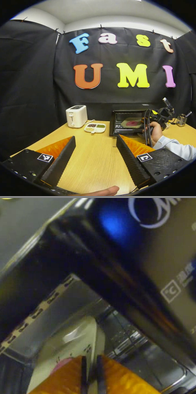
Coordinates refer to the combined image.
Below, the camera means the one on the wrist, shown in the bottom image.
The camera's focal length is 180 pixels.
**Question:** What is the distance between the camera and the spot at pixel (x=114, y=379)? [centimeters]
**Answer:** about 10.5 centimeters

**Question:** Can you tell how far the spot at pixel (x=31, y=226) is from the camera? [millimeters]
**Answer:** about 377 millimeters

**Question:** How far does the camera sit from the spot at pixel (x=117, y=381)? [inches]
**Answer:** about 4.0 inches

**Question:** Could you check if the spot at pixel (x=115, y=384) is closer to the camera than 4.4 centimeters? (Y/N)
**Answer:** N

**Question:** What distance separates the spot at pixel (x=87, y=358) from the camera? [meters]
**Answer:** about 0.147 meters

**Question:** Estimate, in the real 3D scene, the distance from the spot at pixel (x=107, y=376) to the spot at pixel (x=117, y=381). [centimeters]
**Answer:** about 0.9 centimeters

